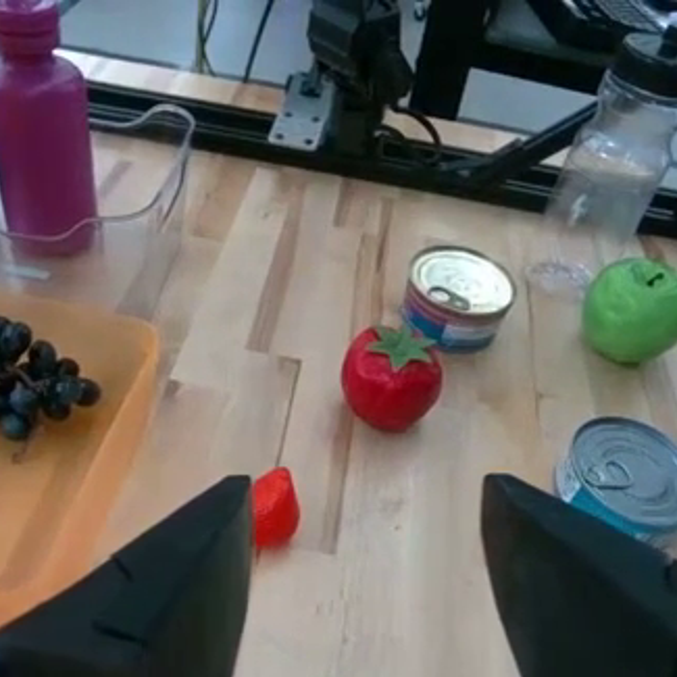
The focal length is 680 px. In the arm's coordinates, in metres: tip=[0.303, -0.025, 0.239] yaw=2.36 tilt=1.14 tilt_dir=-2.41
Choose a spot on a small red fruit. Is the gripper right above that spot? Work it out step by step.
Small red fruit: pixel (276, 511)
Where the gripper would land: below the image
Error right in the image ≈ -0.002 m
Error up in the image ≈ 0.146 m
Image right, in the arm's axes = (cos(yaw), sin(yaw)) = (cos(2.36), sin(2.36)) = (-0.710, 0.704)
Image up, in the arm's axes = (-sin(yaw), cos(yaw)) = (-0.704, -0.710)
Move = error right × image right + error up × image up = -0.002 × (-0.710, 0.704) + 0.146 × (-0.704, -0.710) = (-0.101, -0.105) m
Target = tip + move = (0.303, -0.025) + (-0.101, -0.105) = (0.202, -0.130) m
Length of the move = √((-0.101)² + (-0.105)²) = 0.146 m
Lined up (within 0.02 m)? 0.146 ≥ 0.02, so no
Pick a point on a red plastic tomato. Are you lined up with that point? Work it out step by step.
Red plastic tomato: pixel (392, 367)
Where the gripper would land: below the image
Error right in the image ≈ 0.065 m
Error up in the image ≈ 0.240 m
Image right, in the arm's axes = (cos(yaw), sin(yaw)) = (cos(2.36), sin(2.36)) = (-0.710, 0.704)
Image up, in the arm's axes = (-sin(yaw), cos(yaw)) = (-0.704, -0.710)
Move = error right × image right + error up × image up = 0.065 × (-0.710, 0.704) + 0.240 × (-0.704, -0.710) = (-0.215, -0.125) m
Target = tip + move = (0.303, -0.025) + (-0.215, -0.125) = (0.088, -0.150) m
Length of the move = √((-0.215)² + (-0.125)²) = 0.249 m
Lined up (within 0.02 m)? 0.249 ≥ 0.02, so no
